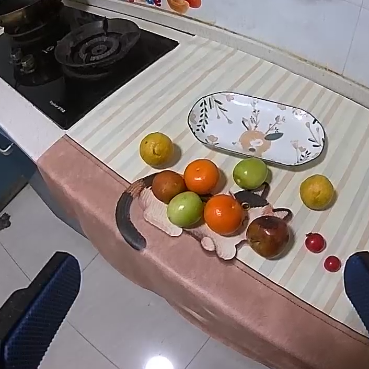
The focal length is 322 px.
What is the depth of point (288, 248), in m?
0.504
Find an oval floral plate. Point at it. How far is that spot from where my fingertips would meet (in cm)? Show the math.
Where the fingertips would meet: at (210, 243), depth ≈ 13.1 cm
Oval floral plate: at (255, 129), depth ≈ 65.1 cm
Forward = object depth - fingertip depth = 65.1 - 13.1 = 52.0 cm
Right of the fingertips ≈ 9.1 cm
Down from the fingertips ≈ -9.7 cm
Straight-line distance = sqrt(forward^2 + right^2 + down^2) = sqrt(52.0^2 + 9.1^2 + (-9.7)^2) = 53.7 cm
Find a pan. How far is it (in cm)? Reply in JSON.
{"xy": [29, 6], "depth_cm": 80.7}
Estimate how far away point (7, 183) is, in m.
1.369
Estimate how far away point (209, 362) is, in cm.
101.9
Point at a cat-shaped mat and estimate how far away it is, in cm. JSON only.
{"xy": [156, 212], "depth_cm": 54.7}
